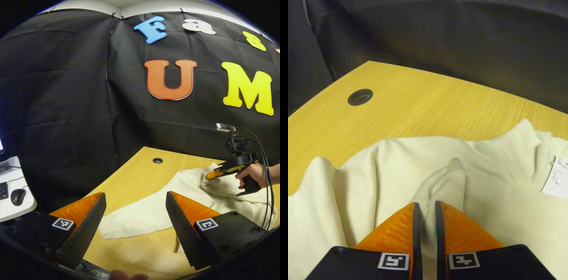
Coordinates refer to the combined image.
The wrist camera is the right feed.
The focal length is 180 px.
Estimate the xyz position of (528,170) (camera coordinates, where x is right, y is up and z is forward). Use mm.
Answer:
(116, -41, 182)

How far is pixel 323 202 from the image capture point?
0.507 feet

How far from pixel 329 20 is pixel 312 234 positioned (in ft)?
2.149

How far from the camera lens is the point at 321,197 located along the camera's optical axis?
0.517 feet

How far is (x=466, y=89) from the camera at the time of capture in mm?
316

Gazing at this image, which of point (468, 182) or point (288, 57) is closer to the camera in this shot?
point (468, 182)

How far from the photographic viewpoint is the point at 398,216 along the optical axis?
11.7 centimetres

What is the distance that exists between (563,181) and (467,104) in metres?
0.202

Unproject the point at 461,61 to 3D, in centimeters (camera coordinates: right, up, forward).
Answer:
(6.6, 17.3, 31.4)

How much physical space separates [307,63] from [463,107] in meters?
0.638

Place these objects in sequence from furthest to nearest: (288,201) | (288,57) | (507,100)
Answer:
(288,57) > (507,100) > (288,201)

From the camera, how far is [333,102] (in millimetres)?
346

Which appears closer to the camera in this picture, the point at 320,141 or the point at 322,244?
the point at 322,244

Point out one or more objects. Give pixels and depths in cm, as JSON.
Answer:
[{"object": "shirt", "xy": [516, 214], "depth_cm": 14.9}]

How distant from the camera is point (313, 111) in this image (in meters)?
0.333

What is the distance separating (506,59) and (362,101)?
0.284 metres

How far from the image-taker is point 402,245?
81 millimetres

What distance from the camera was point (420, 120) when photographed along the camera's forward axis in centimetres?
27.5
